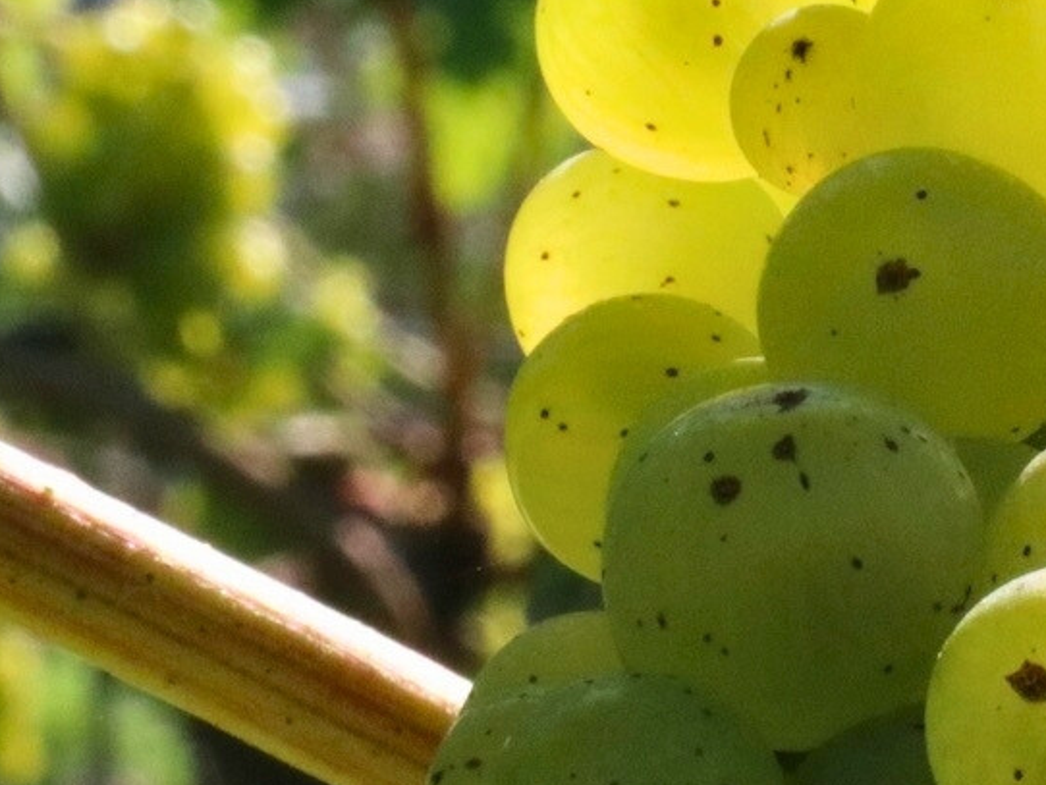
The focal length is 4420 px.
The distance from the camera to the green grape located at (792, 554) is 7 in.
